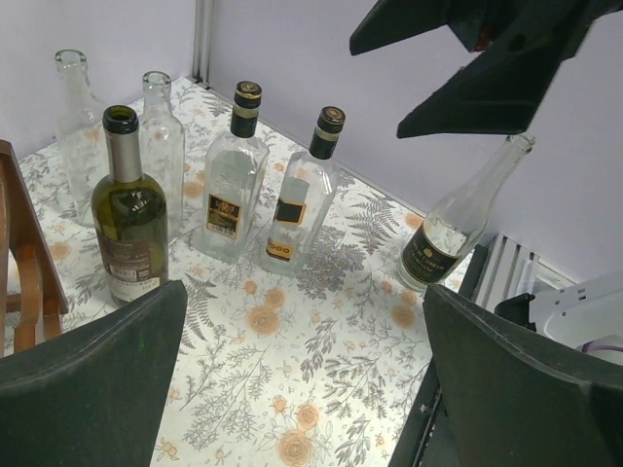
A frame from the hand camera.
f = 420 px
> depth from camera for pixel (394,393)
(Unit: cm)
Its depth is about 57.1 cm.
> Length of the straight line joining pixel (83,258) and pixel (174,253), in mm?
Around 123 mm, point to point.
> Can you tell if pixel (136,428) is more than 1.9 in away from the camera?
Yes.
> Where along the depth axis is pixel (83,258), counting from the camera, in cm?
Approximately 58.2 cm.
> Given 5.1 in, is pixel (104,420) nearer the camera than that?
Yes.
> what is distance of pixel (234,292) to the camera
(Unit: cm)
Roughly 60.7 cm from the viewpoint.
